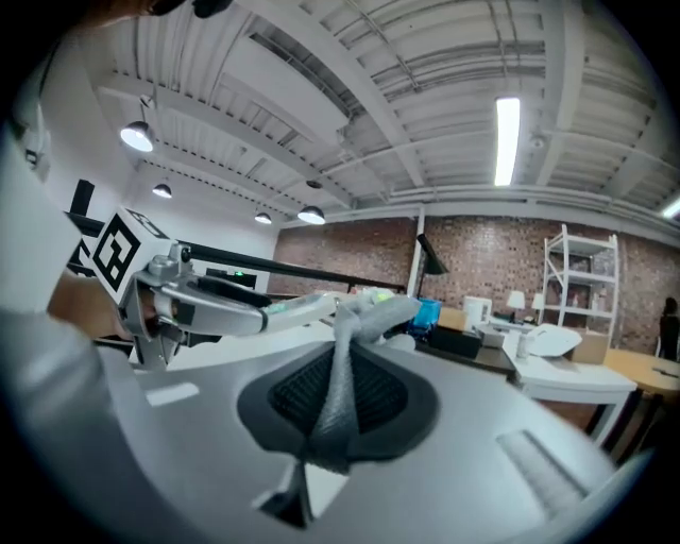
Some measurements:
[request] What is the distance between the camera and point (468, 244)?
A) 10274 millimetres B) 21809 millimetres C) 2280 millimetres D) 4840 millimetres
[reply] C
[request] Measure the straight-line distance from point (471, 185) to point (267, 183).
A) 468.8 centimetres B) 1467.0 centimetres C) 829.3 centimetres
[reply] A
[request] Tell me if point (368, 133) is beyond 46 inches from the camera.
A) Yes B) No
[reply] A
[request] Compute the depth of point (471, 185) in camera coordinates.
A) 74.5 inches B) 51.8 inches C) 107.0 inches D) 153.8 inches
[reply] A
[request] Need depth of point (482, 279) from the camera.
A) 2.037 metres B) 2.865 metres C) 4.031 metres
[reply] A
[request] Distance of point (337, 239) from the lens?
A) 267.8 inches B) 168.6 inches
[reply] B
